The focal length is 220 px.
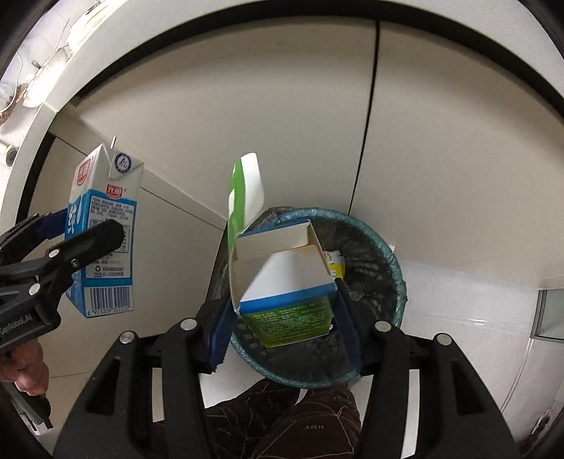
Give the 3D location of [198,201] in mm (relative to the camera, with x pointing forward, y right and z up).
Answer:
(607, -262, 87)

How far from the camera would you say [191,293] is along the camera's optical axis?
27.41 inches

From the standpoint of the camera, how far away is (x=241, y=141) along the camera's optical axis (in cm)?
22.8

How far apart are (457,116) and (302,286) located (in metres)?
0.150

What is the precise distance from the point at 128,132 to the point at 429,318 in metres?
0.983

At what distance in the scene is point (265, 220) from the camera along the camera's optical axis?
32.8 centimetres

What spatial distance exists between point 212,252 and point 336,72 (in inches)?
29.82

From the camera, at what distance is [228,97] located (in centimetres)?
15.5

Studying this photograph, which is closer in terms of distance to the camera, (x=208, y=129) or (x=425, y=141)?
(x=425, y=141)

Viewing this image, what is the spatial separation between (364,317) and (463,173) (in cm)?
17.3

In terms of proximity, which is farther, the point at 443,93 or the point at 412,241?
the point at 412,241

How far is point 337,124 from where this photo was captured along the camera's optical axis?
0.525 ft

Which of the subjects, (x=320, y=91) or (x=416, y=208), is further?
(x=416, y=208)

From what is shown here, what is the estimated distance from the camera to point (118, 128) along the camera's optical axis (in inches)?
8.96

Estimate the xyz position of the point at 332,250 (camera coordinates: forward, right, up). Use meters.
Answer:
(0.434, 0.092, -0.040)

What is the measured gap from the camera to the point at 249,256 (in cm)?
11.6

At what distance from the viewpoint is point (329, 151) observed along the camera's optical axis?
0.672 ft

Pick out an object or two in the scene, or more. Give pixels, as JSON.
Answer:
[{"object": "dark mesh bin", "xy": [388, 268]}]
